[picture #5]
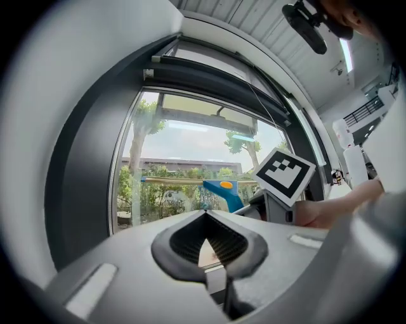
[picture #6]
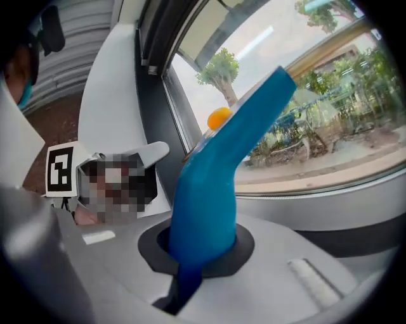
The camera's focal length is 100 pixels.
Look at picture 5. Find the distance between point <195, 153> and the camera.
Around 31.4 centimeters.

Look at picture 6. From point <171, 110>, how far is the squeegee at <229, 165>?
About 38.5 centimeters, straight-line.

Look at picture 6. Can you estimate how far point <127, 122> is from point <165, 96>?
Looks like 18.7 centimeters.

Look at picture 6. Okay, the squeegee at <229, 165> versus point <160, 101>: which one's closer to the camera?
Going with the squeegee at <229, 165>.

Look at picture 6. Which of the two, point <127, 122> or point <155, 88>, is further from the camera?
That's point <155, 88>.

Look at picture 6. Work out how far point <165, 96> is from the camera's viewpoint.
Its depth is about 34.1 centimeters.

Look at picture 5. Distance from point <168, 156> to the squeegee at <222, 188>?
18.4 centimeters

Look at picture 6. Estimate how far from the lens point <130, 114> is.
About 28.6 centimeters from the camera.

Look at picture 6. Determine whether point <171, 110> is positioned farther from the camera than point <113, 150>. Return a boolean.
True

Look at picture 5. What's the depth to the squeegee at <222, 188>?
19.0 centimeters, roughly.

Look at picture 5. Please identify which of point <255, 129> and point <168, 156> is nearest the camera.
It's point <168, 156>.

